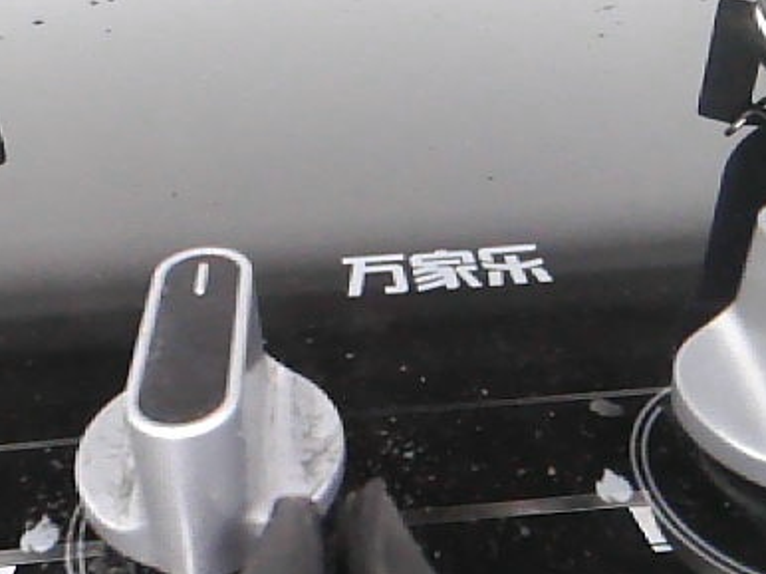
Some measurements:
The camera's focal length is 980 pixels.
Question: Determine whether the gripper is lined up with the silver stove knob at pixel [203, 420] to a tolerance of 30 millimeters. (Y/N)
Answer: Y.

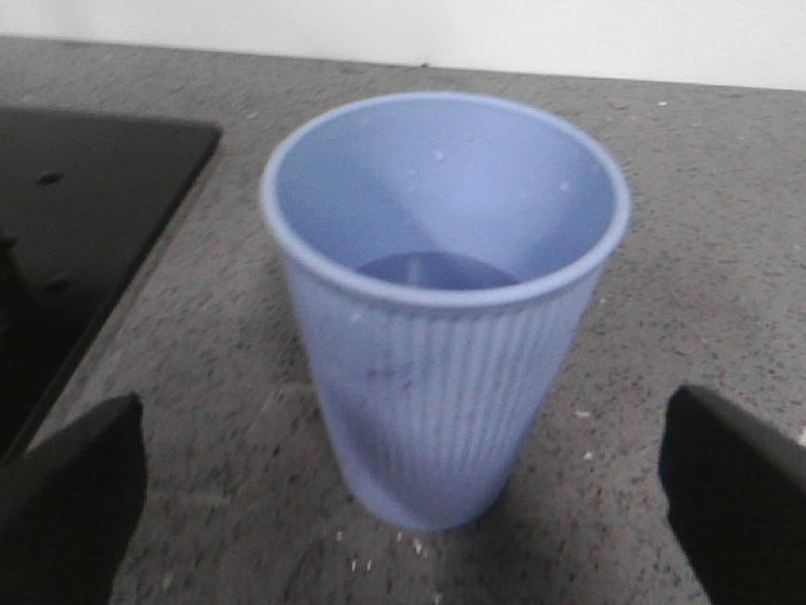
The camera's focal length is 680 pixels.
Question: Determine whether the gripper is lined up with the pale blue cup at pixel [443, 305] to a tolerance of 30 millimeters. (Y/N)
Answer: Y.

